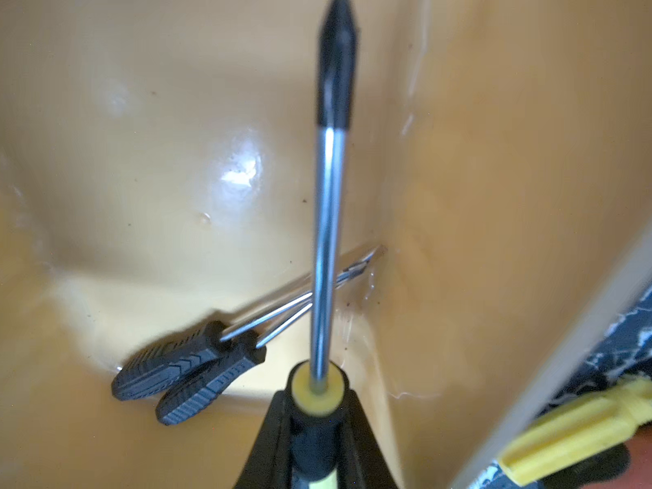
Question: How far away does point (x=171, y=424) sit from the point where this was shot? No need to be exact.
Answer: 5in

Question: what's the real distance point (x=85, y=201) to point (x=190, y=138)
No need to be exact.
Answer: 2in

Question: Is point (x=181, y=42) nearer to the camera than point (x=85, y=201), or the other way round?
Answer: point (x=181, y=42)

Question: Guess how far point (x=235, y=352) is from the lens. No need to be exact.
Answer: 5in

